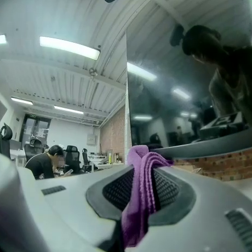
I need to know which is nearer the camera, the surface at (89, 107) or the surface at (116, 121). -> Looks like the surface at (116, 121).
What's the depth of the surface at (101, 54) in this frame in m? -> Estimated at 1.46 metres.
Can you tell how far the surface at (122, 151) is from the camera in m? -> It's 2.26 metres away.
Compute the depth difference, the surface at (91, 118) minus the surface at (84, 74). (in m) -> Around 2.56 metres deeper.
